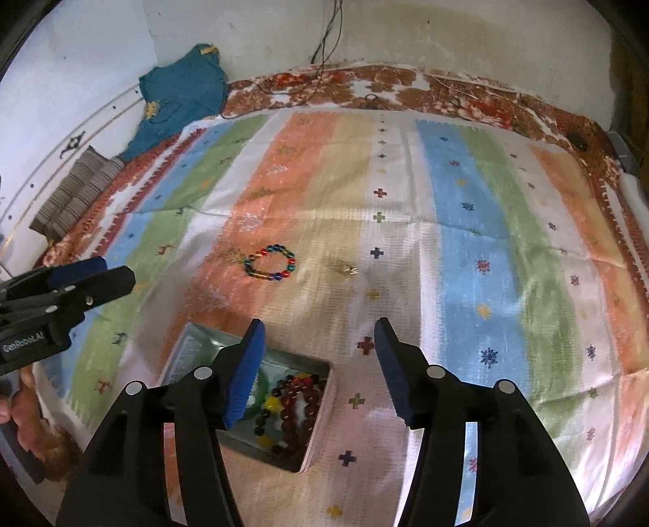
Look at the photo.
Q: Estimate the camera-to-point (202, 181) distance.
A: It's roughly 17.5 in from the lens.
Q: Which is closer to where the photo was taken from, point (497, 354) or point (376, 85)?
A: Going with point (497, 354).
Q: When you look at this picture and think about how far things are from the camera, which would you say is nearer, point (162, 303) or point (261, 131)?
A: Closer: point (162, 303)
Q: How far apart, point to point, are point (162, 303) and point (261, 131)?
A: Looks like 18.2 in.
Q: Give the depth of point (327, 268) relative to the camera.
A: Roughly 11.7 in.
